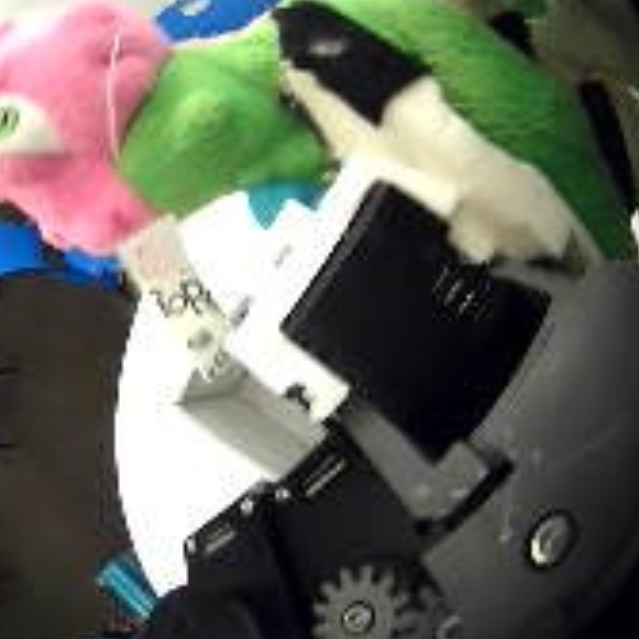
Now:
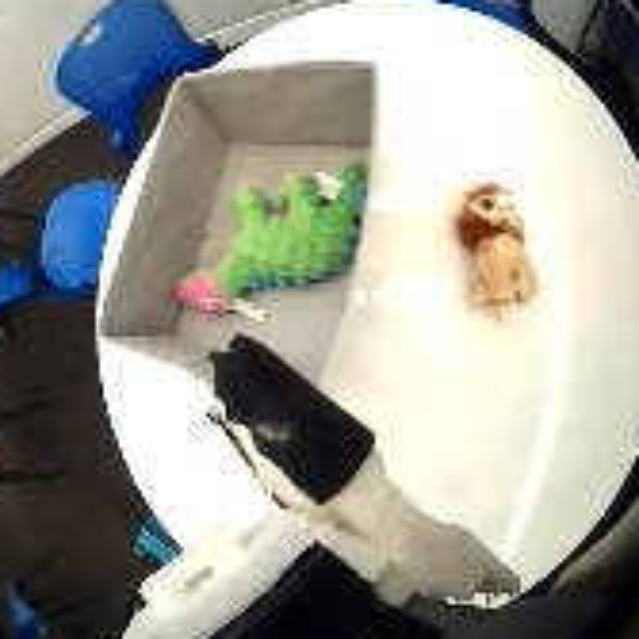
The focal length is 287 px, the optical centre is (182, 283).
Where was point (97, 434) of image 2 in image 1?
[62, 420]
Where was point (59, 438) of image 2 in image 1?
[20, 411]
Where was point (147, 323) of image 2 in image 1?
[219, 385]
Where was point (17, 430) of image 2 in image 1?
out of view
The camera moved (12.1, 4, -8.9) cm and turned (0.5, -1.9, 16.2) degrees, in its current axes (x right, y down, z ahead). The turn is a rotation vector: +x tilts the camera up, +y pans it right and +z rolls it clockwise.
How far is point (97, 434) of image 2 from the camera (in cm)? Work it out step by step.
Match in image 1: (62, 420)
Lens distortion: too large to triangulate
Depth by eye ~ 160.1 cm
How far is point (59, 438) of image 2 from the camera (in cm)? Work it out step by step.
Match in image 1: (20, 411)
Lens distortion: too large to triangulate
Depth by eye ~ 175.5 cm
